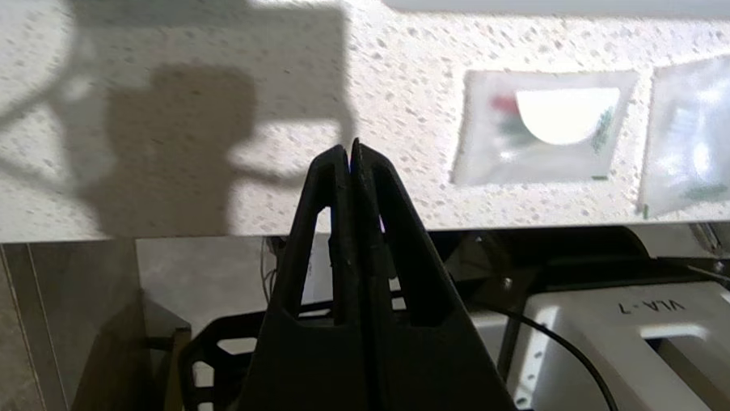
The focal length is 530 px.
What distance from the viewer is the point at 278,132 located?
278 millimetres

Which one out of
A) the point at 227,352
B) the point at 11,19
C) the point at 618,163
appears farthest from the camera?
the point at 227,352

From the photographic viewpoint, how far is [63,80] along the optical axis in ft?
0.79

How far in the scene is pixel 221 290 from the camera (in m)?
1.33

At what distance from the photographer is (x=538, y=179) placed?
1.064ft

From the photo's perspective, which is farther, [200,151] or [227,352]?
[227,352]

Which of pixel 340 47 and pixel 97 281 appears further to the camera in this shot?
pixel 97 281

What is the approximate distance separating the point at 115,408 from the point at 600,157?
3.311 ft

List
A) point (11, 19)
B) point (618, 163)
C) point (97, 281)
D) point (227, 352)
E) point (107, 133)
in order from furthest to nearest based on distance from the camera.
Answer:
point (97, 281) → point (227, 352) → point (618, 163) → point (107, 133) → point (11, 19)

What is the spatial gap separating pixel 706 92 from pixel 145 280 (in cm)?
122.5

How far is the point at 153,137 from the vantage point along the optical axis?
26.5cm

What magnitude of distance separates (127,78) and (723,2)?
1.029ft

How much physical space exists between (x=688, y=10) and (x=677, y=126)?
66 mm

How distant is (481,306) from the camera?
0.47 meters

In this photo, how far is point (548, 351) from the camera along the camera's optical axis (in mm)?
506

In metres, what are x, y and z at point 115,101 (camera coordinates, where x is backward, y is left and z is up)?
(-0.252, 0.126, 0.052)

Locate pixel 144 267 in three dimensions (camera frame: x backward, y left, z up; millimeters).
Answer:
(-1248, 542, -152)

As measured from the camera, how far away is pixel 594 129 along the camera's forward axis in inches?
12.31

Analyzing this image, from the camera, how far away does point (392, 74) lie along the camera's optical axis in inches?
10.88

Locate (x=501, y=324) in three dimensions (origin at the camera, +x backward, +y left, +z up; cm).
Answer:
(-47.1, -11.6, -10.2)

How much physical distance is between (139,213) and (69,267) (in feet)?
1.88

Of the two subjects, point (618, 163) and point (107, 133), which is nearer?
point (107, 133)

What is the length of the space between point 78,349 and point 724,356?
814 mm
